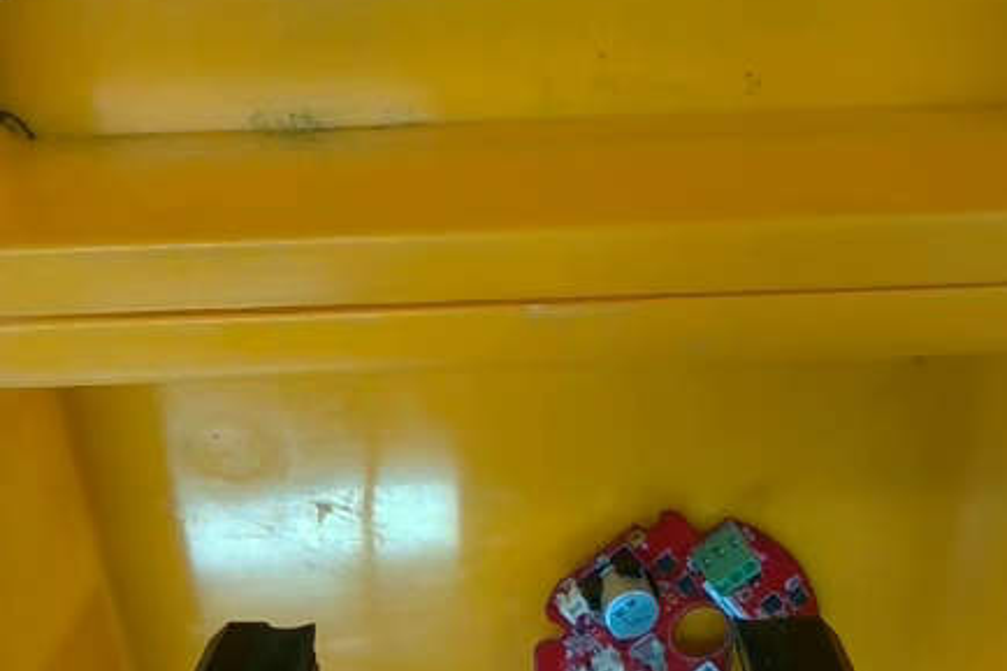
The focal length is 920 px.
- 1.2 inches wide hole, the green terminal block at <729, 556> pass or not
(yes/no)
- yes
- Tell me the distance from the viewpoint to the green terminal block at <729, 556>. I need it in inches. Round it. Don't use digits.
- eleven inches
